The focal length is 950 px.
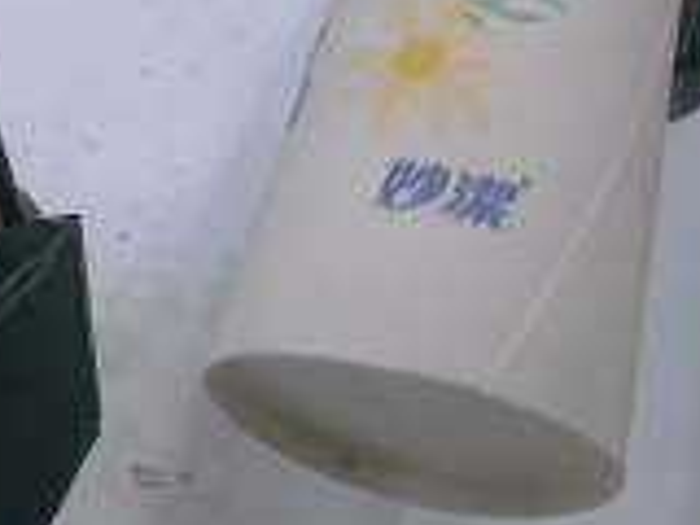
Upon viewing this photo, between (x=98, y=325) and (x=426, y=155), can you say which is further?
(x=98, y=325)

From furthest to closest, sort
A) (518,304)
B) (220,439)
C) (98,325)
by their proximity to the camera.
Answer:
1. (98,325)
2. (220,439)
3. (518,304)

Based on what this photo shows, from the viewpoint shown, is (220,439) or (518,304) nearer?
(518,304)

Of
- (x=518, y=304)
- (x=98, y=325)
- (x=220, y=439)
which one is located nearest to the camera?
(x=518, y=304)

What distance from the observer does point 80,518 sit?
9.02 inches

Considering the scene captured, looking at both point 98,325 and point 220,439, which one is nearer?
point 220,439

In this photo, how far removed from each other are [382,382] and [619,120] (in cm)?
4.4

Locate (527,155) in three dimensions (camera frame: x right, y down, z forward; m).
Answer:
(0.020, -0.012, 0.109)

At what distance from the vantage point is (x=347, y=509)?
23.3 cm

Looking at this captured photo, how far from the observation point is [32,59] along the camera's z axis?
0.350 meters

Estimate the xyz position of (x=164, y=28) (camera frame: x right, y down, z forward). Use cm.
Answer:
(-7.1, -9.0, 36.5)

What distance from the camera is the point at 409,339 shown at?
0.332ft

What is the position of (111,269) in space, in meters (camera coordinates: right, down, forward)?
(-0.070, 0.002, 0.283)

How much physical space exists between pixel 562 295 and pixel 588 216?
0.011 metres

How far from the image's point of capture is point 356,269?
0.346 ft

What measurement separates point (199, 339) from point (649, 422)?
0.410ft

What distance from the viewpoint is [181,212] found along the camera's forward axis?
30.0cm

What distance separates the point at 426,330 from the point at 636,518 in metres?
0.157

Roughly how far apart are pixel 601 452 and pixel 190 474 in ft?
0.497

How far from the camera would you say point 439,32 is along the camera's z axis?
0.115 meters

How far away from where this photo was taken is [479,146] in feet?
0.357

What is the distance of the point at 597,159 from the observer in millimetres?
113
